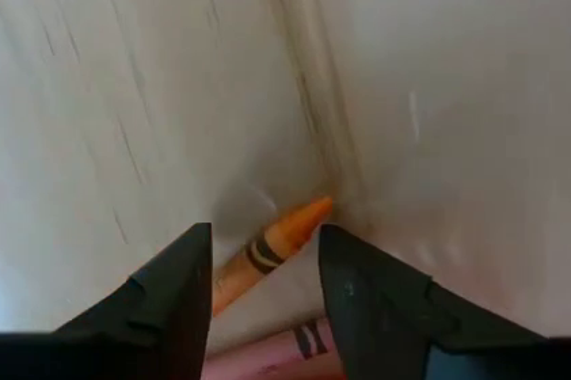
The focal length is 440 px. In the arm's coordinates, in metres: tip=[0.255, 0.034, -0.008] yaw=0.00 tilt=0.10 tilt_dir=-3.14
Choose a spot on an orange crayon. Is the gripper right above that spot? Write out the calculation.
Orange crayon: at (274, 247)
Going straight down, the gripper lands at: (268, 243)
Error right in the image ≈ 0.001 m
Error up in the image ≈ 0.000 m
Image right, in the arm's axes = (cos(yaw), sin(yaw)) = (cos(0.00), sin(0.00)) = (1.000, 0.000)
Image up, in the arm's axes = (-sin(yaw), cos(yaw)) = (0.000, 1.000)
Move = error right × image right + error up × image up = 0.001 × (1.000, 0.000) + 0.000 × (0.000, 1.000) = (0.001, 0.000) m
Goal = tip + move = (0.255, 0.034) + (0.001, 0.000) = (0.256, 0.034) m
Length of the move = √(0.001² + 0.000²) = 0.001 m
Lined up (within 0.02 m)? 0.001 < 0.02, so yes
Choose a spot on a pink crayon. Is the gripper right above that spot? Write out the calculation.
Pink crayon: at (267, 356)
Going straight down, the gripper lands at: (268, 243)
Error right in the image ≈ 0.000 m
Error up in the image ≈ -0.037 m
Image right, in the arm's axes = (cos(yaw), sin(yaw)) = (cos(0.00), sin(0.00)) = (1.000, 0.000)
Image up, in the arm's axes = (-sin(yaw), cos(yaw)) = (0.000, 1.000)
Move = error right × image right + error up × image up = 0.000 × (1.000, 0.000) + (-0.037) × (0.000, 1.000) = (0.000, -0.037) m
Goal = tip + move = (0.255, 0.034) + (0.000, -0.037) = (0.255, -0.003) m
Length of the move = √(0.000² + (-0.037)²) = 0.037 m
Lined up (within 0.02 m)? 0.037 ≥ 0.02, so no
